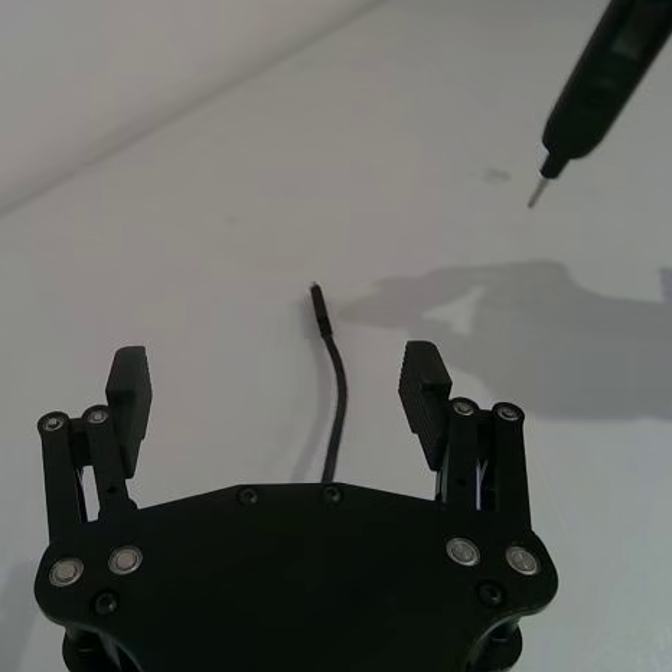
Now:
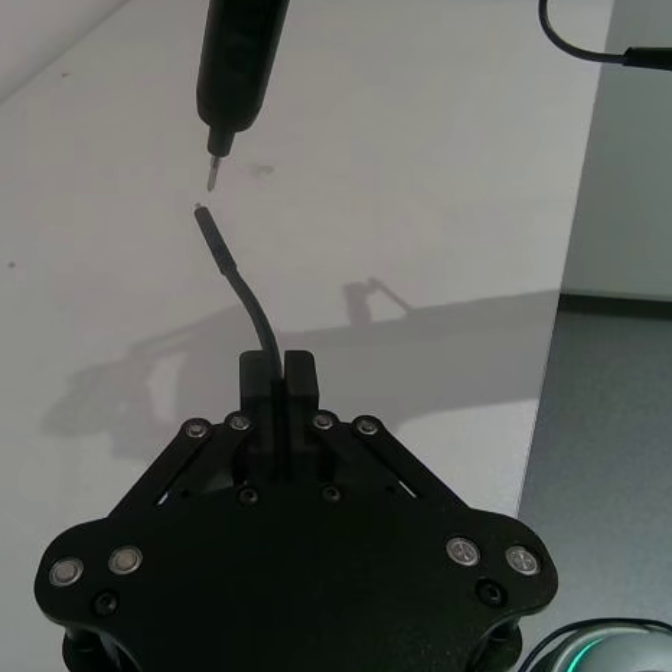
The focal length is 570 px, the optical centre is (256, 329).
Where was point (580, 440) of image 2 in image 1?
out of view
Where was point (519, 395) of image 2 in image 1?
out of view
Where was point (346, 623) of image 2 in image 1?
on the gripper
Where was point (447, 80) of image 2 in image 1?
out of view
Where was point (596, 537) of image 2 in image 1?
out of view
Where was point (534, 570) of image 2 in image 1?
on the gripper
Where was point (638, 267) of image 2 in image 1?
out of view
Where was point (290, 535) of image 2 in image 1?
on the gripper
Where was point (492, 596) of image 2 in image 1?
on the gripper
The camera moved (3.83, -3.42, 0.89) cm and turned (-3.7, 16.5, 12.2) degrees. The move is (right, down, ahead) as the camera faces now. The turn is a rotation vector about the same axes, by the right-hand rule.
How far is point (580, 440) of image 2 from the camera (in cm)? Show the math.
Match in image 1: out of view, so can't triangulate
Depth ~ 115.3 cm
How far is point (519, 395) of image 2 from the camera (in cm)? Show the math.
Match in image 1: out of view, so can't triangulate
Depth ~ 27.7 cm
